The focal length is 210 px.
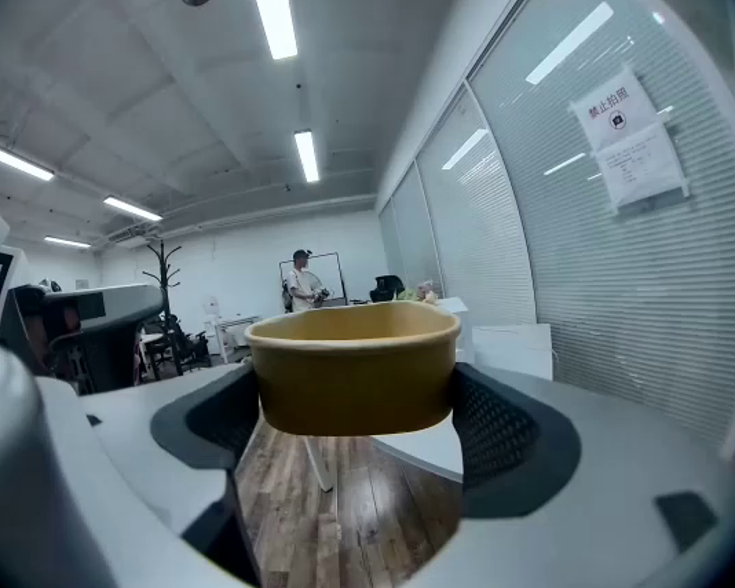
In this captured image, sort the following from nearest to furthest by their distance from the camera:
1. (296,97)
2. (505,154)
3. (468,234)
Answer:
(505,154) < (468,234) < (296,97)

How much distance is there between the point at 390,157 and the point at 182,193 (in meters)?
4.794

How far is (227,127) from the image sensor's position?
229.3cm

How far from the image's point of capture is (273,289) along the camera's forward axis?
4457mm

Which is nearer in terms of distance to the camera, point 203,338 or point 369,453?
point 369,453

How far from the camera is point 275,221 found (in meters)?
4.399

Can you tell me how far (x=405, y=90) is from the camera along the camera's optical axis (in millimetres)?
1716

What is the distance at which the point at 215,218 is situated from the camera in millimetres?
3989

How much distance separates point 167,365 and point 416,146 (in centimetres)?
609.1

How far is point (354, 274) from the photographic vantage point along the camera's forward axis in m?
4.654

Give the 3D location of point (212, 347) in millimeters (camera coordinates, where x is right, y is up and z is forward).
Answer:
(-3545, -1335, 4087)

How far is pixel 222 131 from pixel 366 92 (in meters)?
2.376

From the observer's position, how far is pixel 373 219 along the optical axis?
4.661 metres

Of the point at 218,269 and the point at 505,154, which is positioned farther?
the point at 218,269

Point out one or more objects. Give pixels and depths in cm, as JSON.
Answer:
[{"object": "tan rectangular food container", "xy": [353, 366], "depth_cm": 6.4}]

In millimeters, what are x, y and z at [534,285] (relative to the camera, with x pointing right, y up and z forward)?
(1022, 27, 1098)

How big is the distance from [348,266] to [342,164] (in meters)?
2.293

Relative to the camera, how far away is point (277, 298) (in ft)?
14.690
